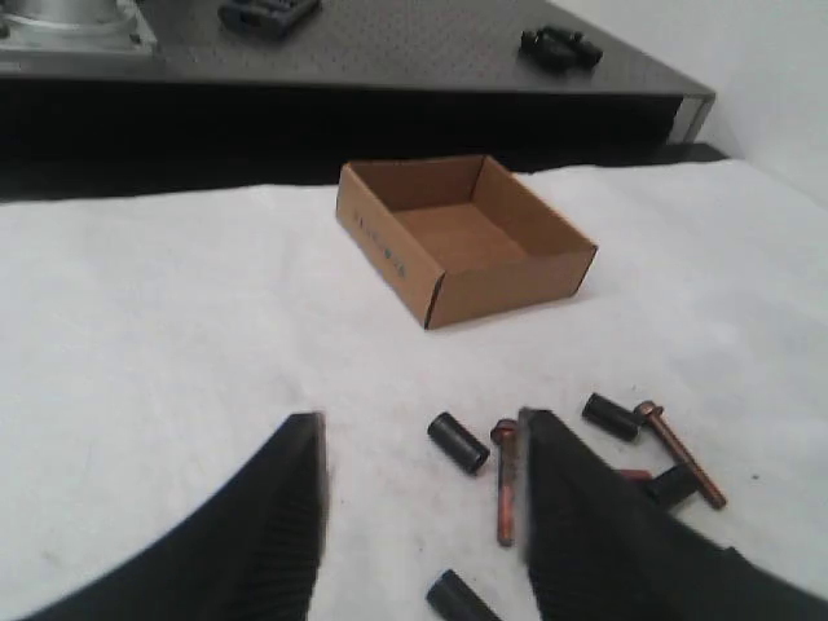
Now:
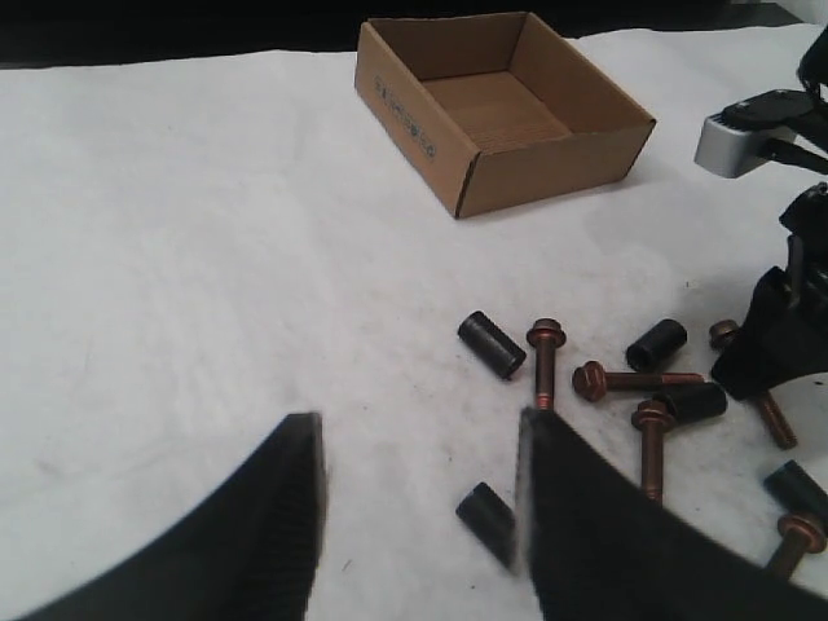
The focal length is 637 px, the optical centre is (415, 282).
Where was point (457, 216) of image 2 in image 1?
[426, 327]
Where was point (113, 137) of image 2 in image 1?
[119, 261]
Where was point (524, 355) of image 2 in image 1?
[488, 452]
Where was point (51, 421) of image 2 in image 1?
[54, 515]
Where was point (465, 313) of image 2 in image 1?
[433, 414]
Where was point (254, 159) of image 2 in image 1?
[245, 279]
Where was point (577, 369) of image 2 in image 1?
hidden
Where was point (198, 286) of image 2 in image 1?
[192, 392]
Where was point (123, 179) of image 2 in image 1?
[127, 297]
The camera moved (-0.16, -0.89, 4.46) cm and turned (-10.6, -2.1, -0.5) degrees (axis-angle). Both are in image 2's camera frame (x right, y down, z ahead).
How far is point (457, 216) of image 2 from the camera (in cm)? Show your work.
Same point in image 1: (426, 327)
Lens distortion: small
Without the rotation = (426, 327) rotated by (10.6, 2.1, 0.5) degrees = (450, 209)
Parallax in x = 450 - 457 = -7 px, too small to triangulate
Estimated depth ~ 40.0 cm
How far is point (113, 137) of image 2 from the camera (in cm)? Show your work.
Same point in image 1: (119, 261)
Lens distortion: small
Without the rotation = (119, 261) rotated by (10.6, 2.1, 0.5) degrees = (141, 140)
Parallax in x = 141 - 113 = 28 px
Pixels from centre = 141 - 415 = -274 px
Depth = (focal length * move right - pixels from centre * move ahead) / parallax = (637 * (-0.16) - (-274) * 4.46) / 28 = (-101.92 - (-1222.04)) / 28 = 1120.12 / 28 = 40.0 cm
